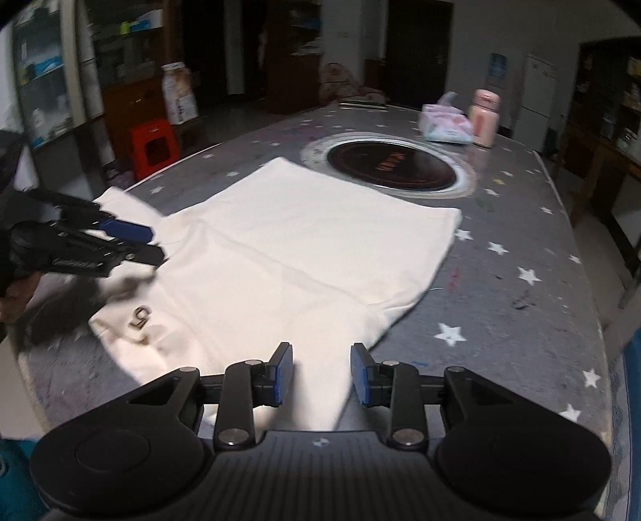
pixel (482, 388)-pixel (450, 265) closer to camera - Pixel (482, 388)
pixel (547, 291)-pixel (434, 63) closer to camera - Pixel (547, 291)
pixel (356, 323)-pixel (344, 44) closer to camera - Pixel (356, 323)
